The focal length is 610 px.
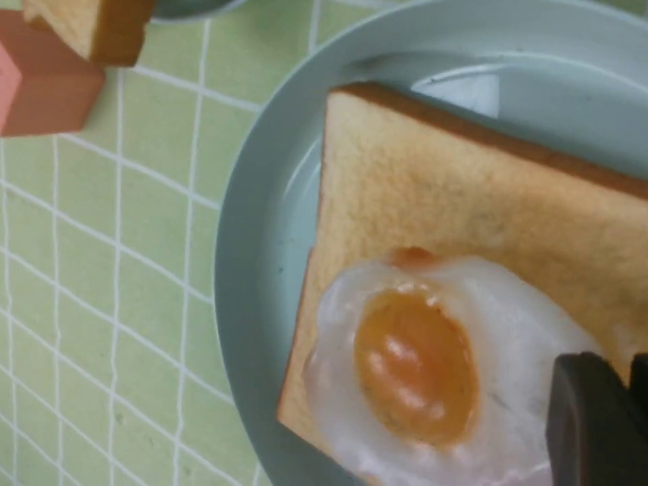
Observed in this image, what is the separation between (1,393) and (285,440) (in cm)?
25.9

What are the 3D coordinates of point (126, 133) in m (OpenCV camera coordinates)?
(-0.083, -0.046, 0.267)

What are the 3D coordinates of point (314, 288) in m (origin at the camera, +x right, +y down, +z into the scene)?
(-0.003, 0.014, 0.186)

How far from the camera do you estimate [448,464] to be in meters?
0.140

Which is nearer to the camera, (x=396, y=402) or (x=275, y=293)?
(x=396, y=402)

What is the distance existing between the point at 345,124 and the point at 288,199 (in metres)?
0.051

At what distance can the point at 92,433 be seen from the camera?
33.8 centimetres

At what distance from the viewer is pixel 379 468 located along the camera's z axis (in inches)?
5.88

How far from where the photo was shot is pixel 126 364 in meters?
0.304

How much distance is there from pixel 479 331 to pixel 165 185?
16.7 cm

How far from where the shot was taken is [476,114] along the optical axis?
166mm

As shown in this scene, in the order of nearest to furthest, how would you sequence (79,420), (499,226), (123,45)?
1. (499,226)
2. (123,45)
3. (79,420)

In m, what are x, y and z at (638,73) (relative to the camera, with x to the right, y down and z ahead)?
(0.071, -0.039, 0.135)

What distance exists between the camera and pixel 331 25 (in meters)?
0.192

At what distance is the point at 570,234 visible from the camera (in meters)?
0.134

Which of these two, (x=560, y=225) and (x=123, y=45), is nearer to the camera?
(x=560, y=225)

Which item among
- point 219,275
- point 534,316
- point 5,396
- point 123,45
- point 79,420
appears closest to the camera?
point 534,316

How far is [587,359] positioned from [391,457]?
6.3 cm

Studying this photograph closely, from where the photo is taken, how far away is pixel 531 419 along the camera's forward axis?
0.124 metres

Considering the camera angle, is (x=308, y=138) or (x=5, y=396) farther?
(x=5, y=396)

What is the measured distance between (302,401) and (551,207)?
106mm

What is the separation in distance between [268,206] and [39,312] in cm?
19.6

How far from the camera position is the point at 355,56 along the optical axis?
0.173m
